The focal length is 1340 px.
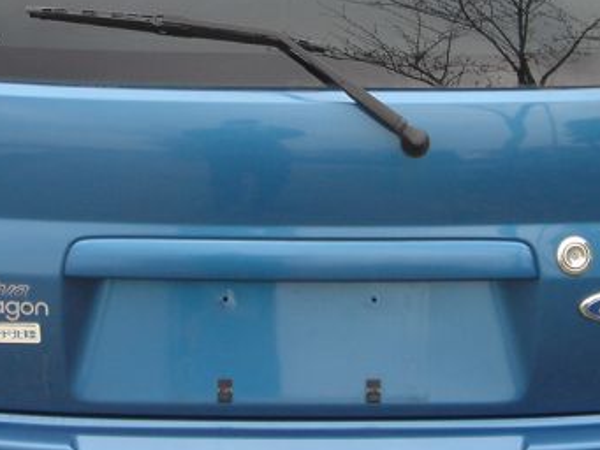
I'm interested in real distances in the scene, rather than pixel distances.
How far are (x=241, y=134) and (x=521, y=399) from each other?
67 centimetres

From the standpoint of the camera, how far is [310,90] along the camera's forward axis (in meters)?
2.23

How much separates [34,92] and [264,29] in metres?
0.40

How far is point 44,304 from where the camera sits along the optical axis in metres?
2.26

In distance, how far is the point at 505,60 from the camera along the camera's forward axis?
2285 mm

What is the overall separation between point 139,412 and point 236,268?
0.31 meters

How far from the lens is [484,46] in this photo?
229 cm

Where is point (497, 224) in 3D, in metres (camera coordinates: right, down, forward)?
(0.33, 0.00, 2.26)

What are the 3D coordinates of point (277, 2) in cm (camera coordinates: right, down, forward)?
(-4, -38, 226)

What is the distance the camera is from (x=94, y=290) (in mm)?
2278

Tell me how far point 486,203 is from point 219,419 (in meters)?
0.59

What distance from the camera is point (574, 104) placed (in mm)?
2263

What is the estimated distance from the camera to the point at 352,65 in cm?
224

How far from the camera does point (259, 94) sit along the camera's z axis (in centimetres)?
222

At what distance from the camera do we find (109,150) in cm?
222

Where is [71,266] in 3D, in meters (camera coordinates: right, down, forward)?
(-0.38, 0.07, 2.24)

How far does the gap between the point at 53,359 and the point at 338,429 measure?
502 millimetres

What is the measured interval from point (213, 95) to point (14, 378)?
1.97 ft
